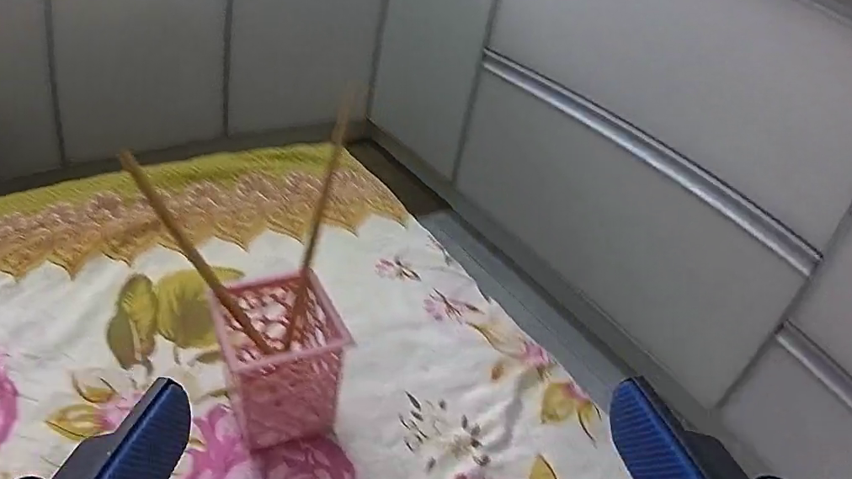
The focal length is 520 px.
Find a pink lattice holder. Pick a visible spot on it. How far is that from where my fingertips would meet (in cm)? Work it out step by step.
Where the fingertips would meet: at (402, 375), depth ≈ 13.1 cm
Pink lattice holder: at (284, 394), depth ≈ 31.5 cm
Forward = object depth − fingertip depth = 31.5 − 13.1 = 18.4 cm
Right of the fingertips ≈ -7.5 cm
Down from the fingertips ≈ 6.3 cm
Distance = √(forward² + right² + down²) = √(18.4² + (-7.5)² + 6.3²) = 20.8 cm
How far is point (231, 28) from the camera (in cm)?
105.1
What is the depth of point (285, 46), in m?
1.155
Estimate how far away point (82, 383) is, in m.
0.346
